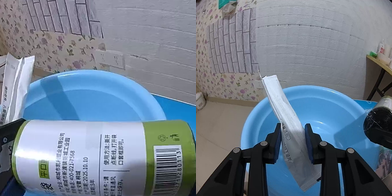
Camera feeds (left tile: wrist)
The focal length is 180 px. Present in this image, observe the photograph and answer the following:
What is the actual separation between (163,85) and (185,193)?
0.811m

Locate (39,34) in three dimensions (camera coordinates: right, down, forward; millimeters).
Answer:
(-423, -459, 1168)

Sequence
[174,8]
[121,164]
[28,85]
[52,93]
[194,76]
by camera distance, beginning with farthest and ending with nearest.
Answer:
[194,76], [174,8], [52,93], [28,85], [121,164]

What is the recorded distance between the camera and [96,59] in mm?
1001

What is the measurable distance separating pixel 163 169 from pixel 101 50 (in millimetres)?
911

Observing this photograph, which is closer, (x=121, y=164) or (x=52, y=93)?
(x=121, y=164)

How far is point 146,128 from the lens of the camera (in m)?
0.086

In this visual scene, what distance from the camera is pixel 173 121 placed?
0.088 metres

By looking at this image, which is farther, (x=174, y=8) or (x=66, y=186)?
(x=174, y=8)

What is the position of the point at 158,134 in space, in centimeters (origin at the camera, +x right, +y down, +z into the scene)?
(3.0, 1.8, 8.2)

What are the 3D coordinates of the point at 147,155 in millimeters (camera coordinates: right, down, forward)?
(22, 26, 76)

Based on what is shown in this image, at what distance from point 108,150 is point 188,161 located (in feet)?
0.129

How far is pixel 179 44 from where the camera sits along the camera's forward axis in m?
0.640

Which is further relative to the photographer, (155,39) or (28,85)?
(155,39)

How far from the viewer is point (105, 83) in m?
0.263

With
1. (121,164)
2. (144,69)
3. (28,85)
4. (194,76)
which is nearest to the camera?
(121,164)

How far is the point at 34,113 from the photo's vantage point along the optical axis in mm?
286

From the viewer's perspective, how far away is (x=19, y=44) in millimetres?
1444

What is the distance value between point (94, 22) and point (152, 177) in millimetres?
860

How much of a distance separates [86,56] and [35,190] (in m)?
1.003

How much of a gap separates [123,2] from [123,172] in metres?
0.737

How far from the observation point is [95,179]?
7.5cm

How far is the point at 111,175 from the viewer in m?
0.074
